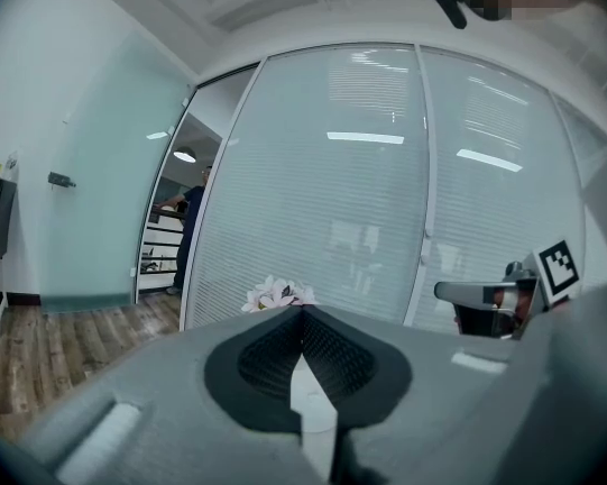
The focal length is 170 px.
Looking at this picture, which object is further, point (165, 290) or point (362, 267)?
point (165, 290)

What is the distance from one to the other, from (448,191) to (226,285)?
1.09 meters

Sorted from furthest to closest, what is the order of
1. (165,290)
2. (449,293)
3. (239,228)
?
(165,290) → (239,228) → (449,293)

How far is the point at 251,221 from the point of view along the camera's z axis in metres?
0.80

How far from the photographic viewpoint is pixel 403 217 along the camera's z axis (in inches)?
23.11

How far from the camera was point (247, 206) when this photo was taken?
2.668ft

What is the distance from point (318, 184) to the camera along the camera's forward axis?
704 mm

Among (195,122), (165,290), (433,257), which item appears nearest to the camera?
(433,257)

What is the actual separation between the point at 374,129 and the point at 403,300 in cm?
72.8

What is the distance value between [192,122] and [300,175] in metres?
2.01

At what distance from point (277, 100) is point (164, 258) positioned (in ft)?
7.51

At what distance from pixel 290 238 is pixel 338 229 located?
0.21m

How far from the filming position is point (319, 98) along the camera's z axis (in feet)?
2.39

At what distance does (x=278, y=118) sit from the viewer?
797 millimetres

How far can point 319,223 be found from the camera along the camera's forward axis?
2.273ft

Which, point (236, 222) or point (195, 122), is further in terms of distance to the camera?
point (195, 122)

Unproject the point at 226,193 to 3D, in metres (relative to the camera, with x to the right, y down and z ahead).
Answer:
(-0.432, -0.266, 0.866)

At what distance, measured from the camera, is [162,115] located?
3.411ft

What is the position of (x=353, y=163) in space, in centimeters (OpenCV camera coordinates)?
(21.8, -33.6, 65.9)

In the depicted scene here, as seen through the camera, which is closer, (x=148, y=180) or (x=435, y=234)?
(x=435, y=234)

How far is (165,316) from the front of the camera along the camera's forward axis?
1.39 m

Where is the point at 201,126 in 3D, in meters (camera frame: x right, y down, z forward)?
(-1.337, -1.480, 1.693)

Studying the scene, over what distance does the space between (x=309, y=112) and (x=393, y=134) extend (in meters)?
0.45
